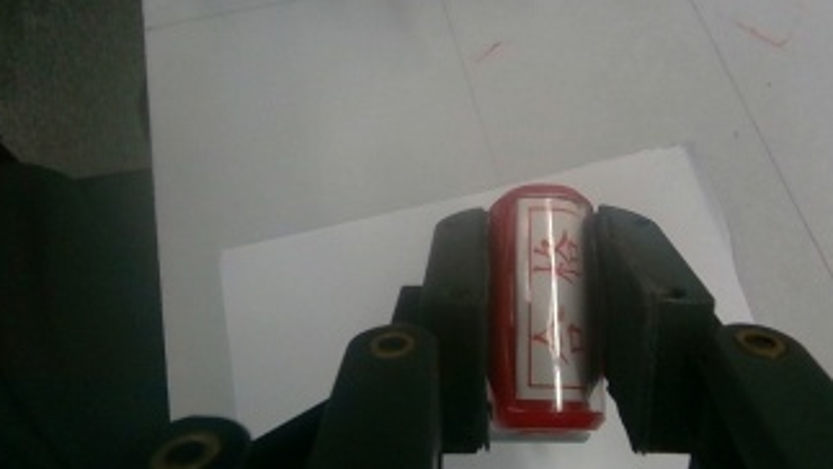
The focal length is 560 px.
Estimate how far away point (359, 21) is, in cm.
20.4
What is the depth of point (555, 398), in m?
0.085
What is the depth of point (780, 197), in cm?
18.4
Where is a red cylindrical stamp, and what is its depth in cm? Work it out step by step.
Location: (542, 369)
Edges: (546, 186), (546, 431)
Apparent span = 431 - 186 = 245 px
Actual span ≈ 4.1 cm
Distance = focal length * actual span / apparent span = 560 * 4.1 / 245 = 9.4 cm
